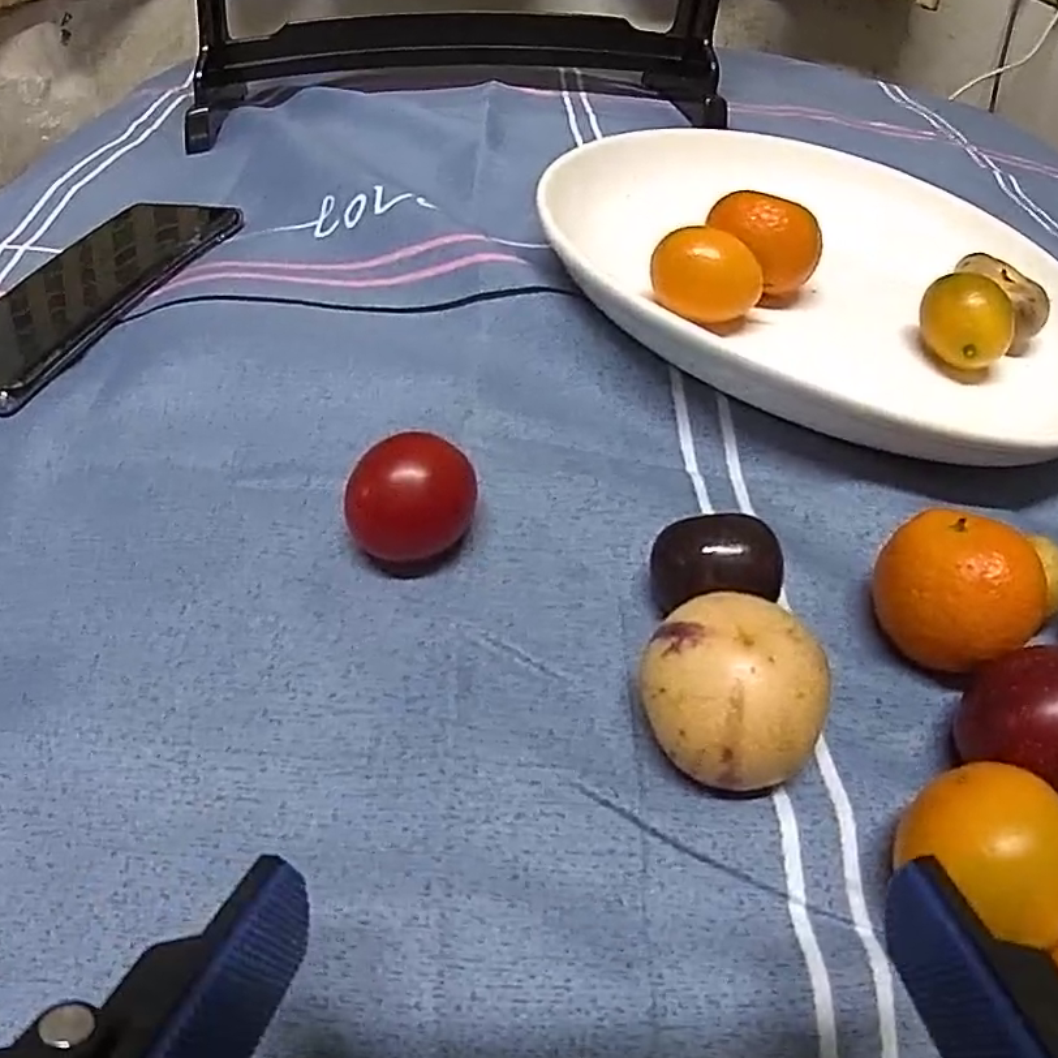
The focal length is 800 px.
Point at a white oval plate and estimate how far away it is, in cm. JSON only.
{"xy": [626, 201], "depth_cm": 31.6}
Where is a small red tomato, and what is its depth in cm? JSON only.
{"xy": [408, 489], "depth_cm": 18.1}
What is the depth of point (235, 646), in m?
0.173
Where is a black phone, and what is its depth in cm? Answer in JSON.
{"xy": [46, 318], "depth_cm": 24.2}
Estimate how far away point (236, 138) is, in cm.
38.8
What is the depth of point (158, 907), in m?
0.134
